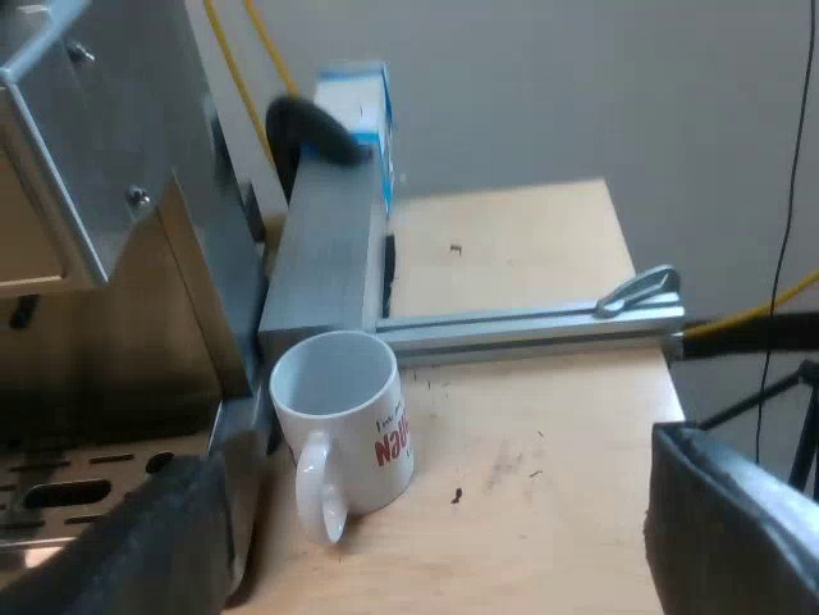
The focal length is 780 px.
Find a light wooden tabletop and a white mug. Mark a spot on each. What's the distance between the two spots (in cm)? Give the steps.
Light wooden tabletop: at (538, 436), depth ≈ 55.5 cm
White mug: at (343, 417), depth ≈ 46.0 cm
Offset in the image plane ≈ 13.1 cm
Depth offset = 55.5 − 46.0 = 9.5 cm
Total distance = √(offset in the image plane² + depth offset²) = √(13.1² + 9.5²) = 16.2 cm
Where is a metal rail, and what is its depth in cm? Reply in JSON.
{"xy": [538, 327], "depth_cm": 60.3}
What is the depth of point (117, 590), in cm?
7.6
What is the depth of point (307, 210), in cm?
68.3
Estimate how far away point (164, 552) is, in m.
0.087
